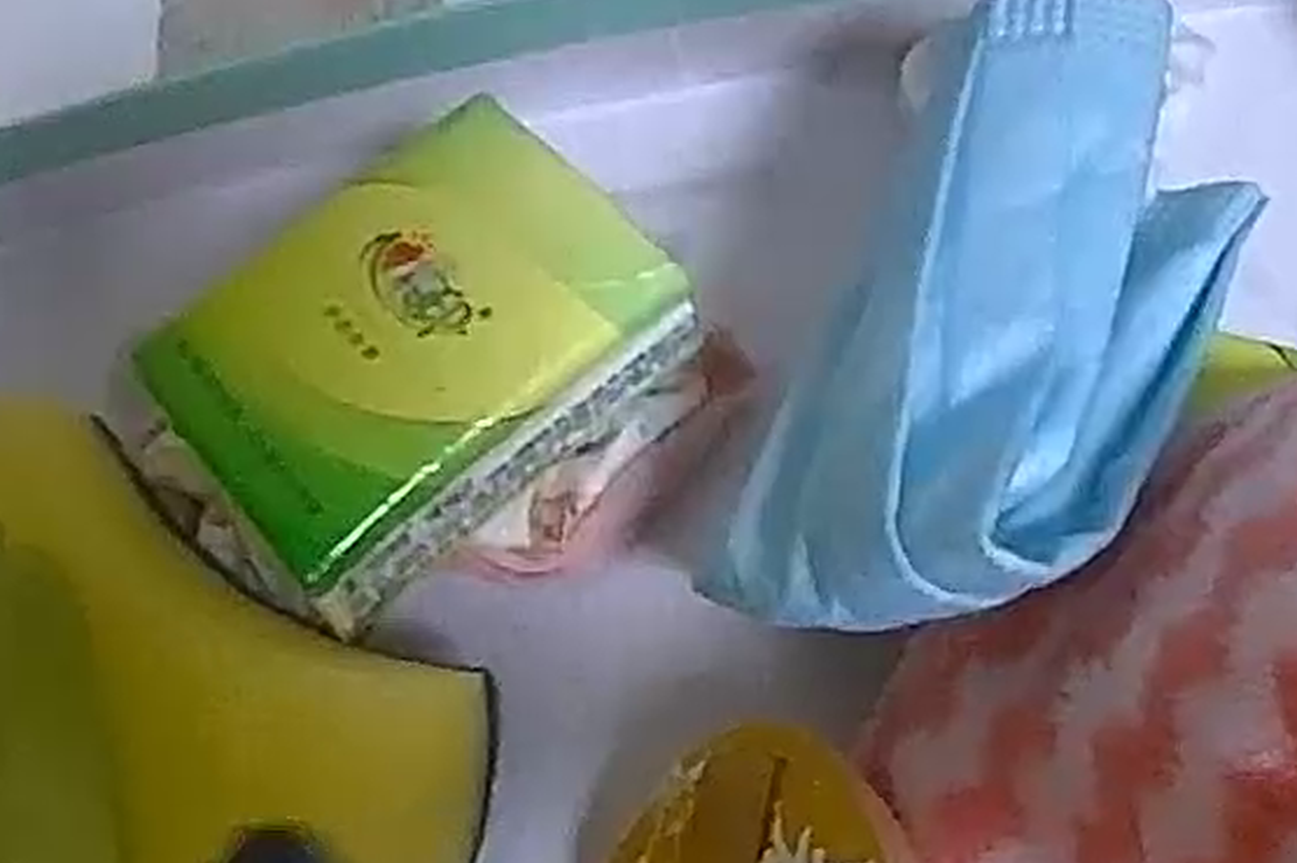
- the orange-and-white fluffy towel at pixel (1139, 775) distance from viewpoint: 0.14 meters
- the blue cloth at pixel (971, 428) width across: 0.04 meters
